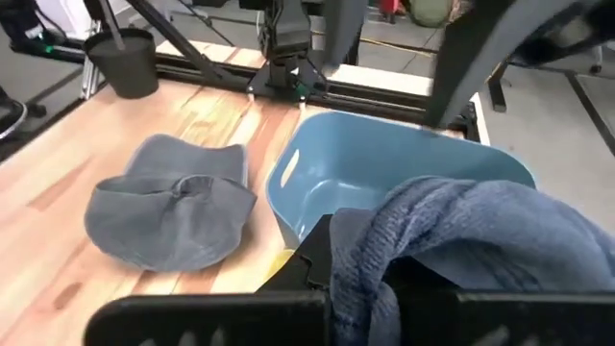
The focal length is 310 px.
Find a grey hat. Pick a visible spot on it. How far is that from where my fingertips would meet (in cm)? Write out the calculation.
Where the fingertips would meet: pixel (343, 226), depth ≈ 10.9 cm
Grey hat: pixel (167, 214), depth ≈ 42.3 cm
Ahead = object depth − fingertip depth = 42.3 − 10.9 = 31.4 cm
Right of the fingertips ≈ -20.9 cm
Down from the fingertips ≈ 3.8 cm
Distance = √(ahead² + right² + down²) = √(31.4² + (-20.9)² + 3.8²) = 37.9 cm
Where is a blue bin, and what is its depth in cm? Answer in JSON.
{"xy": [357, 153], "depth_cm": 45.0}
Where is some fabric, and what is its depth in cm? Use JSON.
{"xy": [501, 238], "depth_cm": 8.3}
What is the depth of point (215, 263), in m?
0.39
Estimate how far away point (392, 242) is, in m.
0.07
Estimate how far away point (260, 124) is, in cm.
58.7
